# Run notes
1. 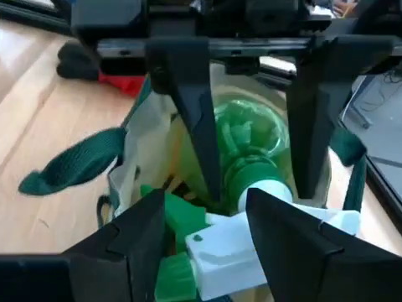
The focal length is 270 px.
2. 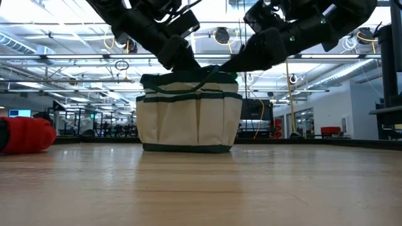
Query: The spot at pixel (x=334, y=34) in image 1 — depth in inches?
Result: 5 inches
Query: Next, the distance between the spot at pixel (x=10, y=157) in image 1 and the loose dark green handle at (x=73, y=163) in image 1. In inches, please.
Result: 7 inches
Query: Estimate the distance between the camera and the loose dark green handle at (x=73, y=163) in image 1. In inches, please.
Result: 5 inches
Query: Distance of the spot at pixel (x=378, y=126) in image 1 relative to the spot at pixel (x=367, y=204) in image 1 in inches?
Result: 122 inches
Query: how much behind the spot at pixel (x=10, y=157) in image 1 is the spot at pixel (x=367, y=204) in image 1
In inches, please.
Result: 6 inches
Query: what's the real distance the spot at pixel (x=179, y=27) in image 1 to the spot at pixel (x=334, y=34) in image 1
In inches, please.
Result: 3 inches
